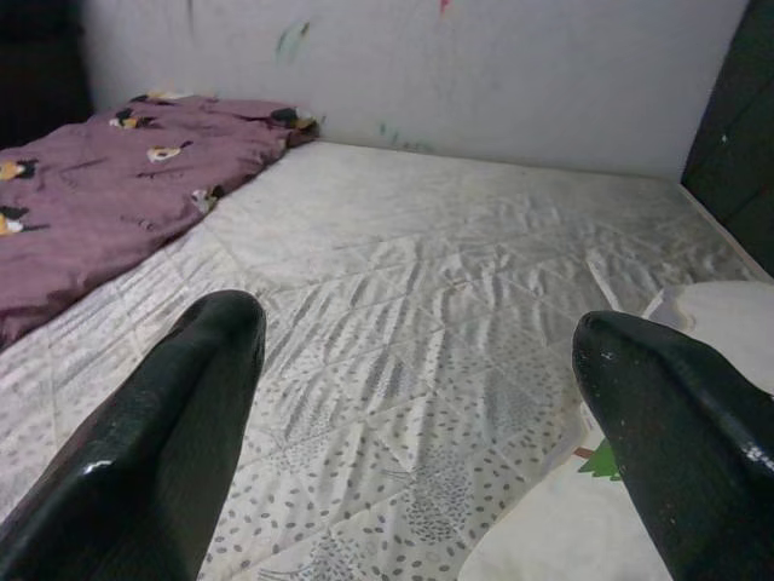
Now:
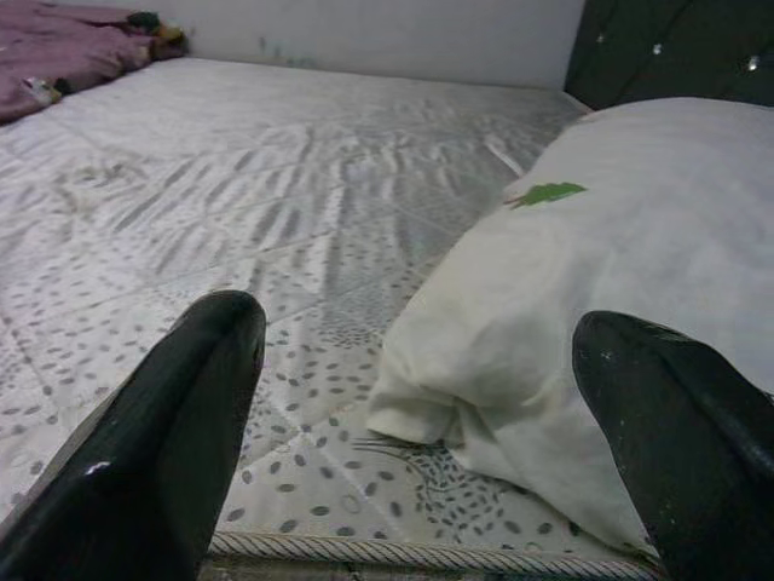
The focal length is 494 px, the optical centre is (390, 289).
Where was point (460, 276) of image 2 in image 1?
[524, 545]
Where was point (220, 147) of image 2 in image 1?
[340, 270]
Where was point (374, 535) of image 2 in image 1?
out of view
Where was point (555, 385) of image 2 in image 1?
out of view
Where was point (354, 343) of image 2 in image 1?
[437, 538]
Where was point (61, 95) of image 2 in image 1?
[216, 199]
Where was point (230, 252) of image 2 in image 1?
[343, 413]
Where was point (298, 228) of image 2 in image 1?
[400, 385]
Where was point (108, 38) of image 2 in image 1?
[255, 133]
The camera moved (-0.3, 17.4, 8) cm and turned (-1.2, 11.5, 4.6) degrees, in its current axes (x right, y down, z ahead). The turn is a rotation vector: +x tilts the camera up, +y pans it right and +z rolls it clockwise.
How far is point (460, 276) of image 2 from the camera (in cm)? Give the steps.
Same point in image 1: (524, 545)
Lens distortion: small
With the camera's turn undone = (524, 545) rotated by (1.2, -11.5, -4.6) degrees = (440, 516)
Disparity in y = 516 - 276 = 240 px
Pixels from centre = 516 - 289 = 227 px
Depth = (focal length * move down - pixels from centre * move ahead) / disparity = (494 * 17.4 - 227 * 8) / 240 = (8595.6 - 1816) / 240 = 6779.6 / 240 = 28.2 cm
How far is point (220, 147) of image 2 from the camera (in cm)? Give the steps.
Same point in image 1: (340, 270)
Lens distortion: small
With the camera's turn undone = (340, 270) rotated by (1.2, -11.5, -4.6) degrees = (234, 267)
Disparity in y = 267 - 147 = 120 px
Pixels from centre = 267 - 289 = -22 px
Depth = (focal length * move down - pixels from centre * move ahead) / disparity = (494 * 17.4 - (-22) * 8) / 120 = (8595.6 - (-176)) / 120 = 8771.6 / 120 = 73.1 cm
